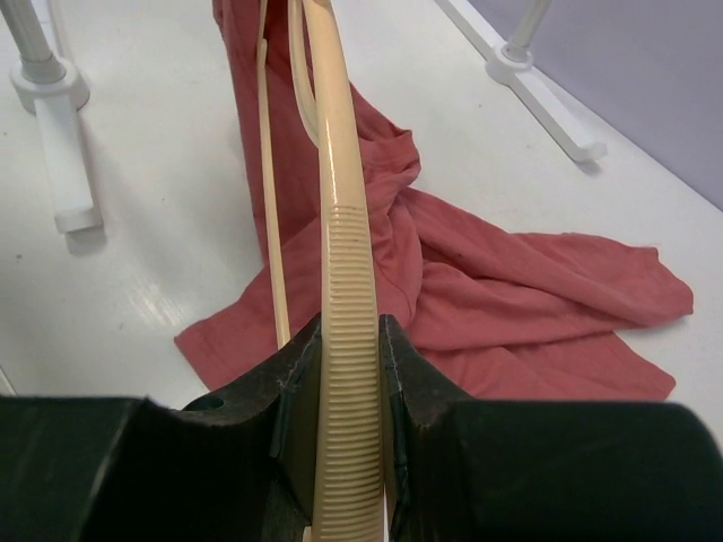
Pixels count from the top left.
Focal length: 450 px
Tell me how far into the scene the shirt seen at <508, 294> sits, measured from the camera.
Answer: 39 cm
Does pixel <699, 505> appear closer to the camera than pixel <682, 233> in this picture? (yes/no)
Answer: yes
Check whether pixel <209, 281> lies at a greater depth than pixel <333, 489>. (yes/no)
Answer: yes
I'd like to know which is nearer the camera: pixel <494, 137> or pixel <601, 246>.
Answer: pixel <601, 246>
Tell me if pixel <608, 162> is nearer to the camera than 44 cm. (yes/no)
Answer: no
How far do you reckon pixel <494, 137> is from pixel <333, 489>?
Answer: 52 cm
